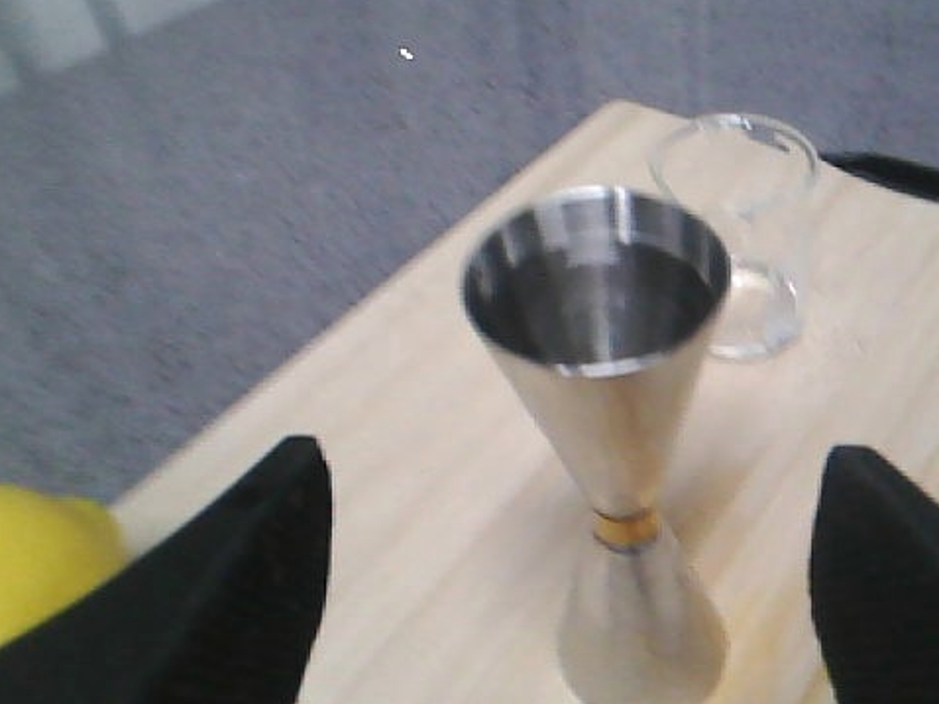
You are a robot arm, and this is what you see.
Where is the lemon at 30,551 vertically relative to where my hand is pointing, in the wrist camera image?
a. down 66 millimetres
b. up 66 millimetres
Answer: a.
quick check: the lemon at 30,551 left or right of the tool tip
a. right
b. left
Answer: b.
What's the distance from my viewpoint to the jigger at 598,290?
a. 279 millimetres
b. 181 millimetres
c. 430 millimetres
Answer: b.
How far forward must the end effector still travel before its fingertips draw level with the lemon at 30,551?
a. 160 millimetres
b. 36 millimetres
c. 336 millimetres
d. 76 millimetres
Answer: d.
